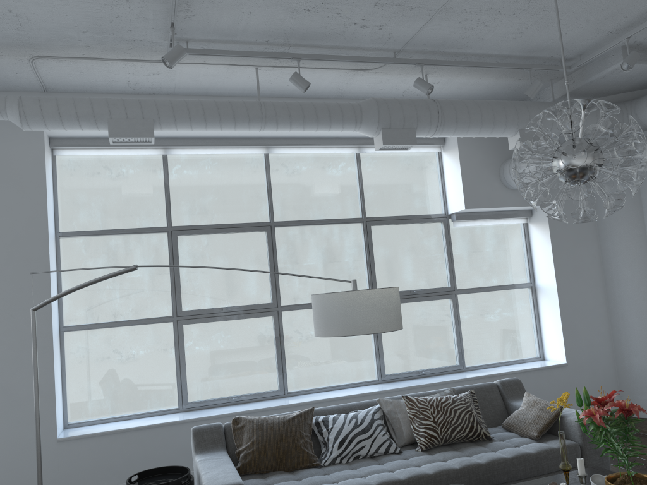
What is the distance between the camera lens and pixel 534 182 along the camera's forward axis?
2.45m

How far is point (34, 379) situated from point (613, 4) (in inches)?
171

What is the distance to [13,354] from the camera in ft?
13.4

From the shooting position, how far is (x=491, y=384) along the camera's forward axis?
4325mm

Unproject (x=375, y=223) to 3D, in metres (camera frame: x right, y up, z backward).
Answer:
(0.50, 0.19, -5.41)

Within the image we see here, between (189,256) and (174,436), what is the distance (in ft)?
49.9

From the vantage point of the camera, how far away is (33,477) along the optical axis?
4.04m

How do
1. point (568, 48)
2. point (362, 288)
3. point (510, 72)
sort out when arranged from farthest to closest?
point (362, 288)
point (510, 72)
point (568, 48)

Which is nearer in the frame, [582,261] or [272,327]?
[582,261]

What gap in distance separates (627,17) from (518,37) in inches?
29.3

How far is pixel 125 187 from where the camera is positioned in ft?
61.7

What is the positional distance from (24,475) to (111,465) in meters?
0.58

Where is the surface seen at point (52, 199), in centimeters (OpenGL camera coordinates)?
(-220, 35, -455)

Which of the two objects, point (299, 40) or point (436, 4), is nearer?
point (436, 4)

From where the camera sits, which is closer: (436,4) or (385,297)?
(385,297)

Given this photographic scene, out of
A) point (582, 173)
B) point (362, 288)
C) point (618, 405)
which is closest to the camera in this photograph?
point (618, 405)

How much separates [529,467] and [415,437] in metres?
0.71

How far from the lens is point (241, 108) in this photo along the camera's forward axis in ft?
13.4

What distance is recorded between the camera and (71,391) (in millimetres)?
15508

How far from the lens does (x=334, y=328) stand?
8.37 ft

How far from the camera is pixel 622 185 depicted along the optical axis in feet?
8.42

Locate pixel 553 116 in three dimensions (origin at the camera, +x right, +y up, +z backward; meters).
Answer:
(1.07, 0.59, -2.61)

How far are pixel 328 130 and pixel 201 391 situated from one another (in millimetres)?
15363
